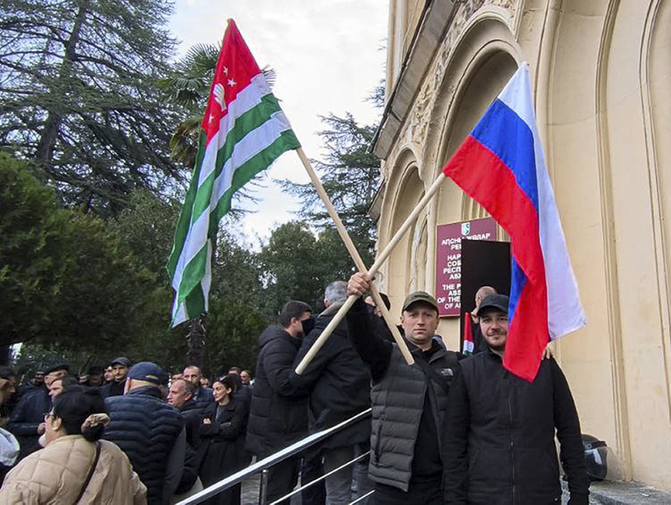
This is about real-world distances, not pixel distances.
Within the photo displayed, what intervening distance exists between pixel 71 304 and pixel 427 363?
1551cm

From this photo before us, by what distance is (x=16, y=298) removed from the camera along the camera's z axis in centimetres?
1327

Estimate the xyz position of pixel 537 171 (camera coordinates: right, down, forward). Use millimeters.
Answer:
(1255, -501, 3658)

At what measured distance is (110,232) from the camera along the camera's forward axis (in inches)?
888

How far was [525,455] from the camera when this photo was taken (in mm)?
2857

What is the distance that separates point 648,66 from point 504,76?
362 cm

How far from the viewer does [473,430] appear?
9.87ft

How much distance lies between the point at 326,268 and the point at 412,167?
72.1 feet

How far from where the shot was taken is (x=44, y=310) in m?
14.2

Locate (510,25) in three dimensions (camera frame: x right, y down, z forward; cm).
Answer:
(224, -291, 754)

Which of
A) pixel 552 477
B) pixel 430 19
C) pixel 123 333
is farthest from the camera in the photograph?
pixel 123 333

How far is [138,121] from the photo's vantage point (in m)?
31.4

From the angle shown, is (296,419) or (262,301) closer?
(296,419)

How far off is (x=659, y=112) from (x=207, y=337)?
2137 cm

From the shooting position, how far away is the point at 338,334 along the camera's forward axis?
4.43m

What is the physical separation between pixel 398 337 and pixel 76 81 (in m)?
30.7

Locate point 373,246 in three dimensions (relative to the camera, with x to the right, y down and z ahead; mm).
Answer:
(2174, -345, 33625)

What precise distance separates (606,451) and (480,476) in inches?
119

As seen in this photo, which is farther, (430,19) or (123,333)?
(123,333)

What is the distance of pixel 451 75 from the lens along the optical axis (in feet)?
33.6

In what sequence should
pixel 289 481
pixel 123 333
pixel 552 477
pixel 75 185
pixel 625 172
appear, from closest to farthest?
pixel 552 477 → pixel 289 481 → pixel 625 172 → pixel 123 333 → pixel 75 185

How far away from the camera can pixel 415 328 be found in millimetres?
3508
